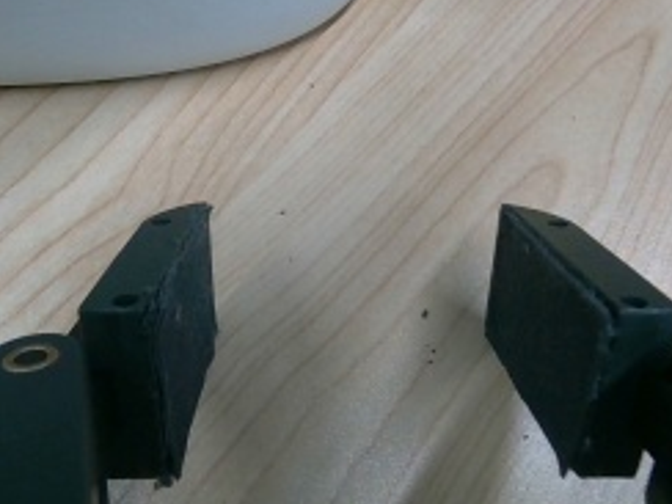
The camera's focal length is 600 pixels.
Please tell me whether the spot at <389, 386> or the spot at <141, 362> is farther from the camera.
The spot at <389, 386>.
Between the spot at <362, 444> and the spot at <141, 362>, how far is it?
4.4cm.
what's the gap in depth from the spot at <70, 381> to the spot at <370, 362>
4.3cm.
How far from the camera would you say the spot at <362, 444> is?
9.7cm.
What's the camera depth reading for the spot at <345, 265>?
11.3cm.
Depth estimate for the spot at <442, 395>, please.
10.2cm.
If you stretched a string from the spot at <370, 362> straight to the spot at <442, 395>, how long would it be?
1.3cm.
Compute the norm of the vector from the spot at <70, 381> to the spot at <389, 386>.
5.6cm.
